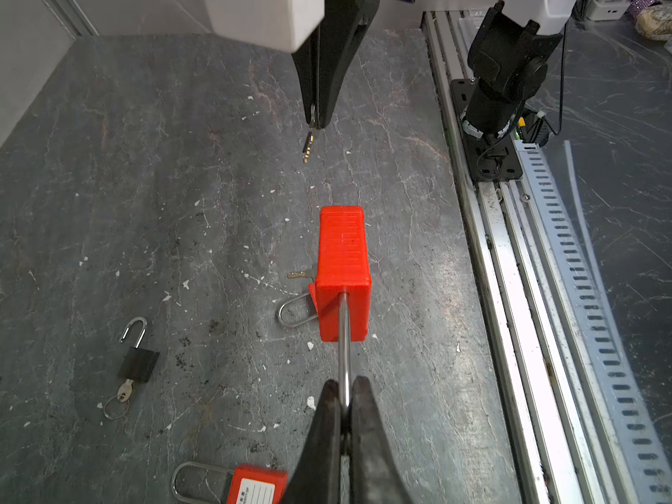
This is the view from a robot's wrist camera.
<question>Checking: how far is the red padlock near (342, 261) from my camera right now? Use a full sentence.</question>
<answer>The camera is separated from the red padlock near (342, 261) by 10.1 cm.</answer>
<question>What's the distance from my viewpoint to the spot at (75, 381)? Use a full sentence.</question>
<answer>From the look of it, the spot at (75, 381) is 31.6 cm from the camera.</answer>
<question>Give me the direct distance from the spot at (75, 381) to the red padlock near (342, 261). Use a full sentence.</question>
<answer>The vector from the spot at (75, 381) to the red padlock near (342, 261) has a length of 37.1 cm.</answer>
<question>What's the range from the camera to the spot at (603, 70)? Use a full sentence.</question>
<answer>From the viewpoint of this photo, the spot at (603, 70) is 46.6 cm away.</answer>
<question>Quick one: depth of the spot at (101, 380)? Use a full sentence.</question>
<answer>In camera coordinates, the spot at (101, 380) has a depth of 31.5 cm.</answer>
